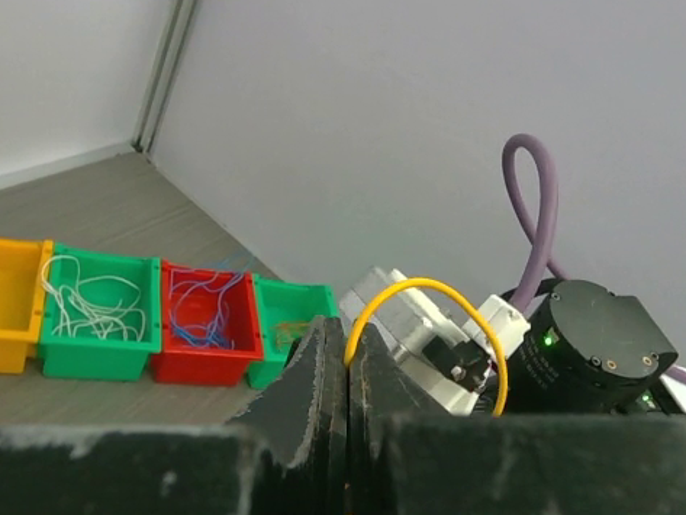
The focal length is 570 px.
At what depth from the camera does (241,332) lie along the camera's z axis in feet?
2.387

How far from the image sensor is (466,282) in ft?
2.677

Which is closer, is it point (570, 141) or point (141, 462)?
point (141, 462)

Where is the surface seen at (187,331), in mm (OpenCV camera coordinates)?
(-199, 95, 737)

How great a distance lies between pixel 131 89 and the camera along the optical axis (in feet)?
3.019

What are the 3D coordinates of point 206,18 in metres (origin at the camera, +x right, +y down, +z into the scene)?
(-0.206, -0.361, 0.863)

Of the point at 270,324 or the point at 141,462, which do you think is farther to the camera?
the point at 270,324

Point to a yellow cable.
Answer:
(428, 283)

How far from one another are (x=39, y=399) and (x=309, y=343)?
60.4 cm

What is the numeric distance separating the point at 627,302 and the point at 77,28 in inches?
29.96

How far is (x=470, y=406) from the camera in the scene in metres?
0.234

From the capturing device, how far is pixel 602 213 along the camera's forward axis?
2.258 ft

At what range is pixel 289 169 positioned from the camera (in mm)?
892

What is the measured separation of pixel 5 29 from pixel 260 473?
0.803 metres

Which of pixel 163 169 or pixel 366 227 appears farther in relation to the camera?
pixel 163 169

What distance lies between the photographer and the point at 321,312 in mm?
818

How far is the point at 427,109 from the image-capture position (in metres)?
0.749

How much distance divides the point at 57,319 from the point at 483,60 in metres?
0.577
